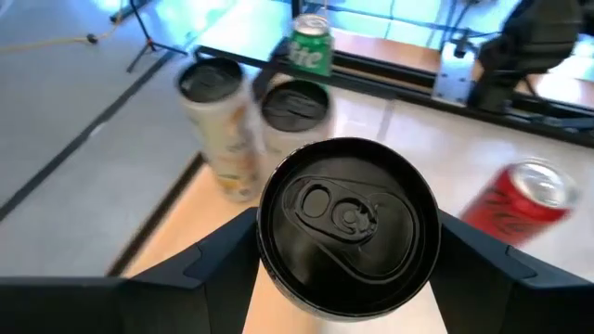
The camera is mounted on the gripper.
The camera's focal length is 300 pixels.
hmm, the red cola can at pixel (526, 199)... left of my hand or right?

The side of the gripper that the red cola can at pixel (526, 199) is on is the right.

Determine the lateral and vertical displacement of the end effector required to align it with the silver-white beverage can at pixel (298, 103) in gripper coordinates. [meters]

The alignment correction needed for the silver-white beverage can at pixel (298, 103) in the end effector's frame is 0.012 m to the left and 0.026 m up.

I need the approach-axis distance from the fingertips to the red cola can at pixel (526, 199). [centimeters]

Counting only the direction the gripper points, the red cola can at pixel (526, 199) is ahead of the jaw tips by 14.5 cm.

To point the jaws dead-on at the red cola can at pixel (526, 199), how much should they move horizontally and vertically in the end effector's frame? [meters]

To line the gripper up with the red cola can at pixel (526, 199) in its own frame, it should move 0.192 m to the right and 0.060 m down.

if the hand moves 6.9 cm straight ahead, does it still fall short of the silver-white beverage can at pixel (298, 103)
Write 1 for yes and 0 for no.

1

